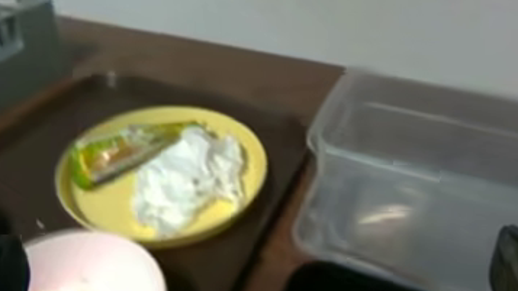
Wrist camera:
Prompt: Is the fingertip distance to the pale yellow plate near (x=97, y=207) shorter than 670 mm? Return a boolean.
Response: true

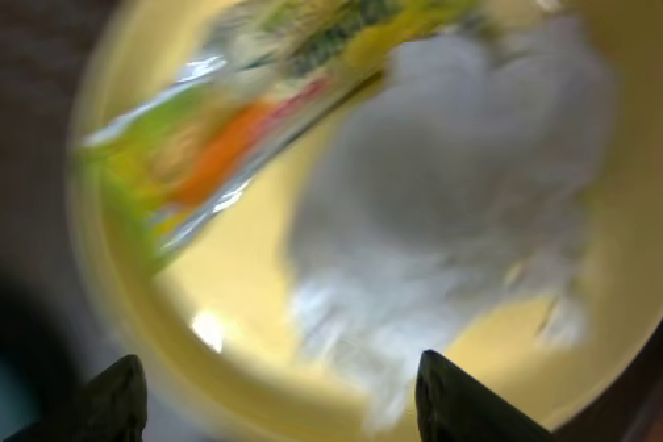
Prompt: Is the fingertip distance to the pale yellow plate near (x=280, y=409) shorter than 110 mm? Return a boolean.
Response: true

